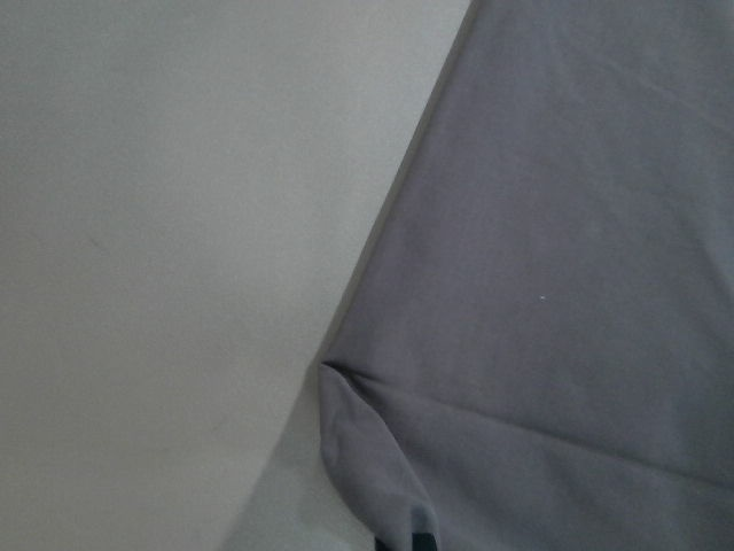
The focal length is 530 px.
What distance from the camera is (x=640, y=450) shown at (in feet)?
0.723

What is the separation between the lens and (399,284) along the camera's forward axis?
20.9 centimetres

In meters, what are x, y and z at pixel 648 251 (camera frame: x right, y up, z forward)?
(0.126, 0.012, 0.239)

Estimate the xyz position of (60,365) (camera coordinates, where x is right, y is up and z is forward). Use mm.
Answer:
(-108, -31, 187)

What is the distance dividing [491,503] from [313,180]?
0.468 ft

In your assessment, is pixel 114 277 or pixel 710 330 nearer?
pixel 114 277

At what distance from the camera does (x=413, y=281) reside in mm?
210

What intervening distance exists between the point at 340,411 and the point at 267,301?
0.051 meters

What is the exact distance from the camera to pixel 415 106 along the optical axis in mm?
228

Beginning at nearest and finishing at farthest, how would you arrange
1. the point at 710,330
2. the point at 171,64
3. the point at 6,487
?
the point at 6,487, the point at 171,64, the point at 710,330

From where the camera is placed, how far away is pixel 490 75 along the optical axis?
9.36 inches

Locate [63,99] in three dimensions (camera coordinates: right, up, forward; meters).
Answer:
(-0.113, 0.067, 0.198)

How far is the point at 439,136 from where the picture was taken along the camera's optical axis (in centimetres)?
22.8

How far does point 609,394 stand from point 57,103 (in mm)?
245

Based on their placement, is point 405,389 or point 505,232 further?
point 505,232

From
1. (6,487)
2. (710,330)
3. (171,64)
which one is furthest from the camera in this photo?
(710,330)

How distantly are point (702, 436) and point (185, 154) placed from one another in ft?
0.801

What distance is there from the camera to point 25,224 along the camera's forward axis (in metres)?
0.190

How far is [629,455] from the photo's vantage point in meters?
0.219

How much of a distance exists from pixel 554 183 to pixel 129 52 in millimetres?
182

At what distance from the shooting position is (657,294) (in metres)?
0.236

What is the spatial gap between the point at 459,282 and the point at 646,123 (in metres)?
0.128
